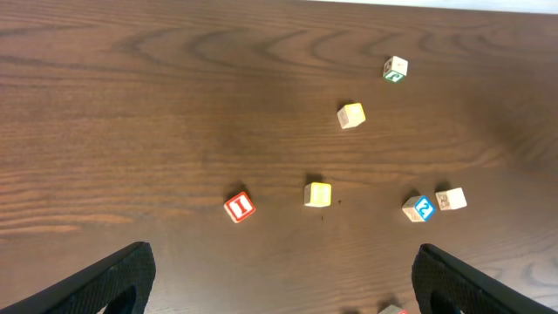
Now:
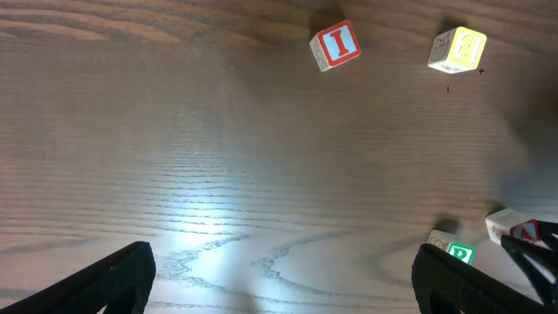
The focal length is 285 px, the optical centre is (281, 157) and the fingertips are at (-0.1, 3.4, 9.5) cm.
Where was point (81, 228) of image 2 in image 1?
out of view
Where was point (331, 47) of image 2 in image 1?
[236, 210]
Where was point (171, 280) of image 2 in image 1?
out of view
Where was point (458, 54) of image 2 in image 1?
[316, 198]
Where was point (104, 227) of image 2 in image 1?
out of view
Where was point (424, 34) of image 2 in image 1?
[297, 186]
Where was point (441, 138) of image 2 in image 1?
[326, 250]
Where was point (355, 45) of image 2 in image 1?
[251, 206]
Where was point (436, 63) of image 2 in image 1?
[308, 203]
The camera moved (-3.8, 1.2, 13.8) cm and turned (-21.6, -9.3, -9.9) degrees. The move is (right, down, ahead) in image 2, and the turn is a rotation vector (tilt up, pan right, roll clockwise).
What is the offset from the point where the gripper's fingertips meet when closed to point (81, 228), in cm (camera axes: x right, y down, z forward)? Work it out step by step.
Match in image 1: out of view, so can't triangulate
Estimated depth ≈ 26.4 cm
Right of the camera ≈ -18.8 cm
Down from the camera ≈ 6.7 cm
Offset = (right, down, depth) - fingertips = (-18.8, 6.7, 26.4) - (-0.1, 3.4, 9.5) = (-18.7, 3.3, 16.9) cm
Between the fingers? no
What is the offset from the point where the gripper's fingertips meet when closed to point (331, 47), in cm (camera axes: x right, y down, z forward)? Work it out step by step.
Match in image 1: (236, 210)
Lens distortion: small
Without the rotation = (236, 210) rotated by (21.6, 9.3, 9.9) degrees = (284, 97)
Shift in y = 97 - 47 = 50 px
Pixels from centre = 97 - 157 = -60 px
Depth = (focal length · move down - pixels from centre · move ahead) / shift = (285 · 1.2 - (-60) · 13.8) / 50 = (342 - (-828)) / 50 = 1170 / 50 = 23.4 cm
Right of the camera = (x - centre x) · depth / focal length = (331 - 281) · 23.4 / 285 = 4.1 cm
Down from the camera = (y - centre y) · depth / focal length = (47 - 157) · 23.4 / 285 = -9.0 cm
Offset = (right, down, depth) - fingertips = (4.1, -9.0, 23.4) - (-0.1, 3.4, 9.5) = (4.2, -12.4, 13.9) cm
Between the fingers? no
